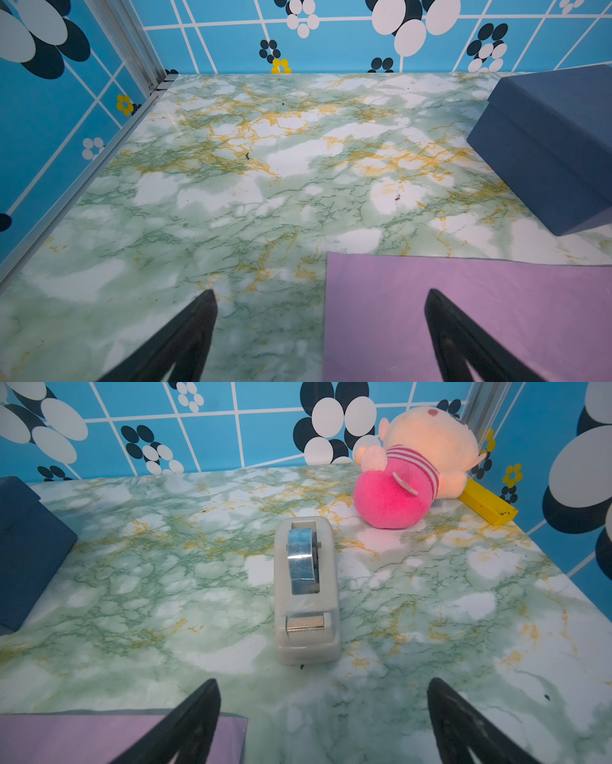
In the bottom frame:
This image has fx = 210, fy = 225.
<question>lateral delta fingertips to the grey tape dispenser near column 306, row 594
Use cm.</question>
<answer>Left by 1.2 centimetres.</answer>
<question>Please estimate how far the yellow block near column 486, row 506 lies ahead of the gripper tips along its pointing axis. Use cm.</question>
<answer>Around 20.1 centimetres.</answer>
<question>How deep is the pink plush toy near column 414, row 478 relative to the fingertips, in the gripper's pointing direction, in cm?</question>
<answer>Around 16.2 centimetres.</answer>
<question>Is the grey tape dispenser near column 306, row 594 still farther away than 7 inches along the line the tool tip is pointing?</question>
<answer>No.</answer>
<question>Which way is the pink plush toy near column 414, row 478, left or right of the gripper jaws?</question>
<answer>Right.</answer>
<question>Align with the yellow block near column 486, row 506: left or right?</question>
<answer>Right.</answer>
